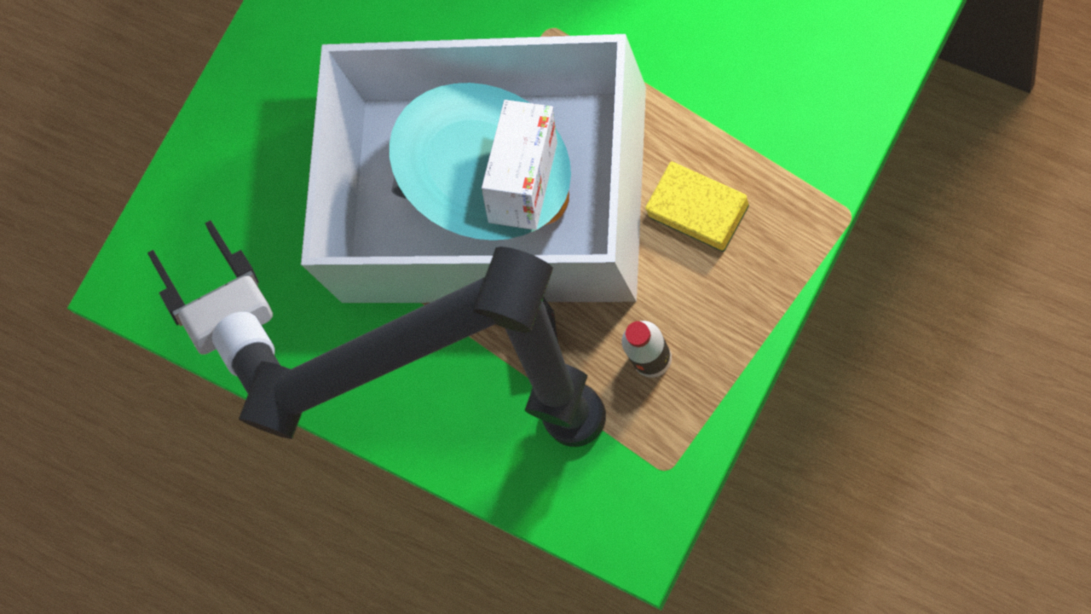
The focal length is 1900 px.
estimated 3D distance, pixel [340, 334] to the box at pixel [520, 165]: 39 centimetres
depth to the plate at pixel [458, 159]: 243 centimetres
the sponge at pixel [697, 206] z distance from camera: 244 centimetres
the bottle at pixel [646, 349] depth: 234 centimetres
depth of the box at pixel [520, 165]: 232 centimetres
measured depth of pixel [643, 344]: 232 centimetres
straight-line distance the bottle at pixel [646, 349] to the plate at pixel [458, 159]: 35 centimetres
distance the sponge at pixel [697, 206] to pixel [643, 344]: 22 centimetres
